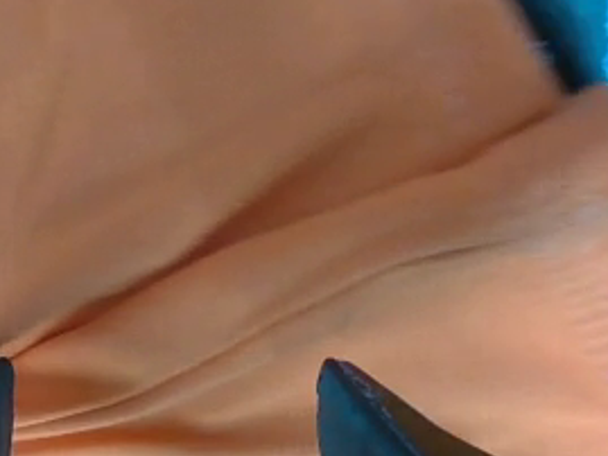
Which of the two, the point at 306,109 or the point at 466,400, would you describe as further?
the point at 466,400

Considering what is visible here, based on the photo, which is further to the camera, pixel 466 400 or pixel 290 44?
pixel 466 400

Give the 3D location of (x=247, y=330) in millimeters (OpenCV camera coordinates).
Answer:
(-10, 18, 158)

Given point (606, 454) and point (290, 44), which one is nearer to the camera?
point (290, 44)

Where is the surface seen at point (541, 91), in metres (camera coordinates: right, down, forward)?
(0.036, -0.021, 0.145)

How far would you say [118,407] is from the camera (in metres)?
0.166

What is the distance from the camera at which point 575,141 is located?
145mm

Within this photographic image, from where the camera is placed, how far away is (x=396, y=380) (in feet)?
0.558

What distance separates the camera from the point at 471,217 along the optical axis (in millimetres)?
152

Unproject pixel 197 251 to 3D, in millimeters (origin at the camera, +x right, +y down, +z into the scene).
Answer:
(-19, 4, 156)

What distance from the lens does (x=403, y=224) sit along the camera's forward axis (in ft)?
0.497

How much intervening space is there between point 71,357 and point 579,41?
0.101 m

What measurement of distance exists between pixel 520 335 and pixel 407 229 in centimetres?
3.3

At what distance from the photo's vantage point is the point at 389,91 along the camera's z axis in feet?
0.469

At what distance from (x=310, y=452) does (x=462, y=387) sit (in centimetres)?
3.3

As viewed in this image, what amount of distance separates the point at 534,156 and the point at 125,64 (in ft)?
0.217

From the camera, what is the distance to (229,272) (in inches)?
6.03

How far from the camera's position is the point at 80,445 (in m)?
0.173

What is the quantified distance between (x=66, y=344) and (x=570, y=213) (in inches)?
3.57

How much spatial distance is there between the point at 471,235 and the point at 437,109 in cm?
2.3

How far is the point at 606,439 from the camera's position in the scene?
0.592 feet
